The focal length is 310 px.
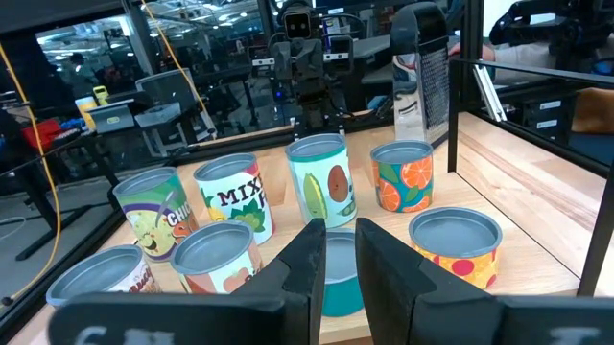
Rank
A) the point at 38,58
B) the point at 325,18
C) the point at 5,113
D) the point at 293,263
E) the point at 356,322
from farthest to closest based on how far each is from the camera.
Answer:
the point at 38,58
the point at 5,113
the point at 325,18
the point at 356,322
the point at 293,263

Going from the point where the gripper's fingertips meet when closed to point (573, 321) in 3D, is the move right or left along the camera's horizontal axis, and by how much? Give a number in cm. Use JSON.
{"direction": "right", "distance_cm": 2.0}

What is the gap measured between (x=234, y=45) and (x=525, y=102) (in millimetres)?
3092

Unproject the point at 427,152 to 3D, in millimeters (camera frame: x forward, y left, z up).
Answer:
(312, -118, 23)

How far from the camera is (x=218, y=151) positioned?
0.76 metres

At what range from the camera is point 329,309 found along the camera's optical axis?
0.22 metres

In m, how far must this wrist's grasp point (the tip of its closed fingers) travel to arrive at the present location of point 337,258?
0.14

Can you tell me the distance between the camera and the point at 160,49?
3176 millimetres

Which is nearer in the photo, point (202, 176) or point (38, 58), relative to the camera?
point (202, 176)

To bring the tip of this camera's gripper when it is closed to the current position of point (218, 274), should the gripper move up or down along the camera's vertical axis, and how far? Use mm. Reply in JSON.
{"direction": "down", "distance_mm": 48}

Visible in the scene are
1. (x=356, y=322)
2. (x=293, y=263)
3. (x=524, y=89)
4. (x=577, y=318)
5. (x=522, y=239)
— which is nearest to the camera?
(x=577, y=318)

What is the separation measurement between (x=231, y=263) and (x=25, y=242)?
335.2cm

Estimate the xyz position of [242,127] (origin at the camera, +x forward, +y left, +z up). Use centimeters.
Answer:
(348.8, 76.0, 54.1)

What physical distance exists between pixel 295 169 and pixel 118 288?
0.17m

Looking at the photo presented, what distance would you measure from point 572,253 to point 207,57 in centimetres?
349.4

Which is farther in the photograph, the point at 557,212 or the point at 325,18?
the point at 325,18

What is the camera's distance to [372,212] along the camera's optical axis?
0.34m

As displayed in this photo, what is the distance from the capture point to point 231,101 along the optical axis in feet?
11.17

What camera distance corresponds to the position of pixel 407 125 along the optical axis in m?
0.57

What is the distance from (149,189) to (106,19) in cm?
372.5

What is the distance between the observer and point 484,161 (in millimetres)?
495

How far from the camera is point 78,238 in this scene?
96.51 inches

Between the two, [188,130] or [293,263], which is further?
[188,130]

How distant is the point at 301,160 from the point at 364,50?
88.7 cm

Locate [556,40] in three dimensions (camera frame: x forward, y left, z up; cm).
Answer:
(74.7, -60.0, 32.9)

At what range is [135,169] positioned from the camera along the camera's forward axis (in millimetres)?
2936

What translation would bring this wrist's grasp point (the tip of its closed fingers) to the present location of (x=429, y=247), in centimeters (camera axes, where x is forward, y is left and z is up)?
(12.1, -7.9, -3.4)
